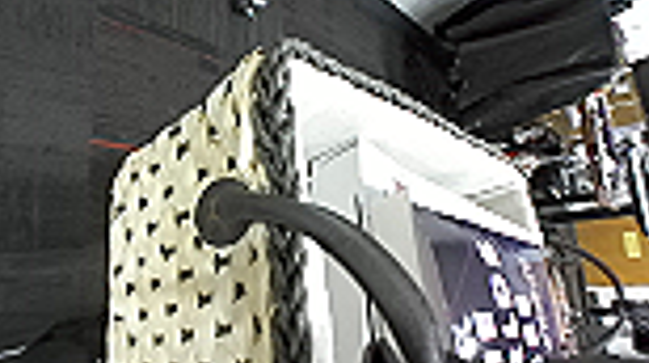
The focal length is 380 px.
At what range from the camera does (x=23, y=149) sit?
2.556 feet

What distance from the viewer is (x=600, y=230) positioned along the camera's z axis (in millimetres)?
4399

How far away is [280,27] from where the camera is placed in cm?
142.9

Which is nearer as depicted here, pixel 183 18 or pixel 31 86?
pixel 31 86

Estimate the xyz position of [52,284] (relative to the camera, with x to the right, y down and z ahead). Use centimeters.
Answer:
(-55.6, 21.2, 76.6)

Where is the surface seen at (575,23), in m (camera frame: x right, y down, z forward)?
(0.910, -0.573, 1.378)

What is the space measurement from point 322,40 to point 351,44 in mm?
210

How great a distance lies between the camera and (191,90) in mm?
1114

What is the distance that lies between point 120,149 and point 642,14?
2732 mm

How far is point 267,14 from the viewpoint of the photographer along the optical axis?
4.573 feet

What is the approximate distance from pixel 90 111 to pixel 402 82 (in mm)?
1530

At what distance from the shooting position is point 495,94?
1510mm

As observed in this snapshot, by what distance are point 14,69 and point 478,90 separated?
58.40 inches

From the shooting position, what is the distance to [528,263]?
39.7 centimetres

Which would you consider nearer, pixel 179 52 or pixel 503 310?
pixel 503 310

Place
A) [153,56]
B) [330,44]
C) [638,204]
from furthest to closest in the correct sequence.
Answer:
[638,204] > [330,44] > [153,56]

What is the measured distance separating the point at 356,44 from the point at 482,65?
0.570 m

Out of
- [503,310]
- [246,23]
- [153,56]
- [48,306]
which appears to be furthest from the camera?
[246,23]

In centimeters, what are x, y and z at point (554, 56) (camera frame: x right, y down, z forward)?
(84.7, -45.8, 139.8)

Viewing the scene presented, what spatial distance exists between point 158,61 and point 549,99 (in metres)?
1.372

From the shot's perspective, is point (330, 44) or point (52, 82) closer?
point (52, 82)

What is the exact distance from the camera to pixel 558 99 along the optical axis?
1433 millimetres

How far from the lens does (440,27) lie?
1.835 m
